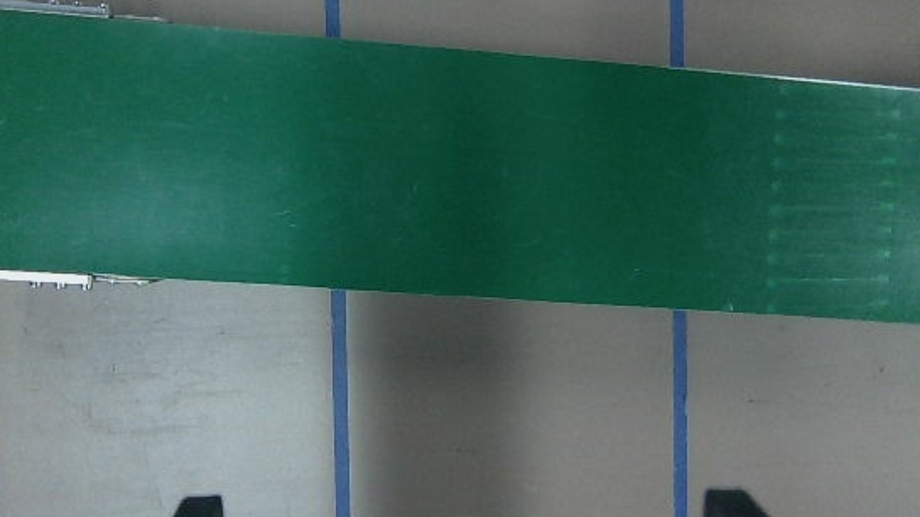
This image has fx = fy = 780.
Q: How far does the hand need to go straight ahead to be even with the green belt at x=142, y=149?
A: 12.1 in
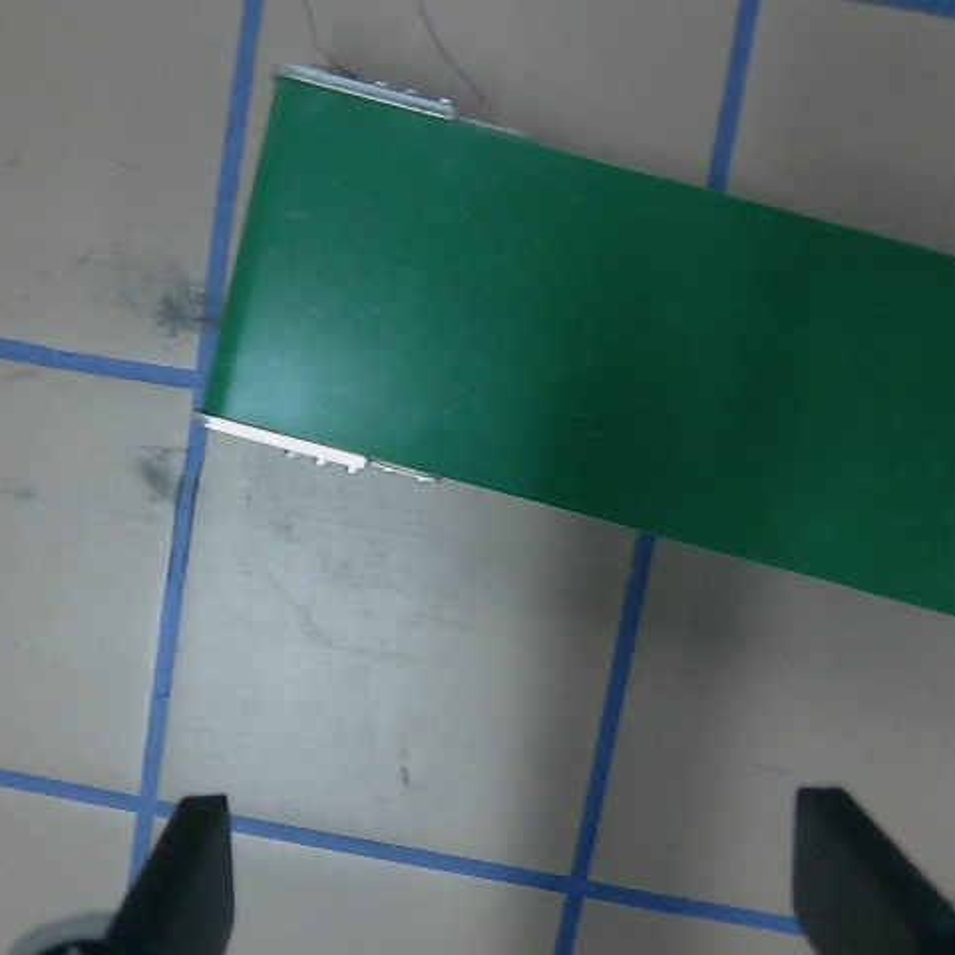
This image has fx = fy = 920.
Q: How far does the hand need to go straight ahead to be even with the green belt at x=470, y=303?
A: 10.0 in
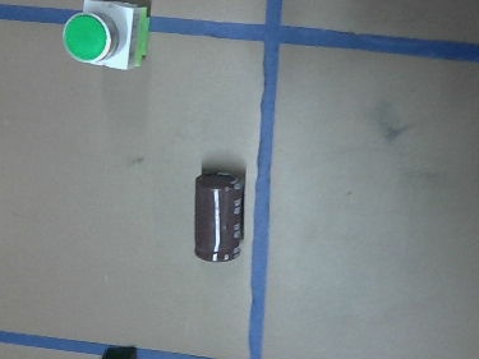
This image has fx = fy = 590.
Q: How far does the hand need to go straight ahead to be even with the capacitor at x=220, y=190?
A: 8.2 in
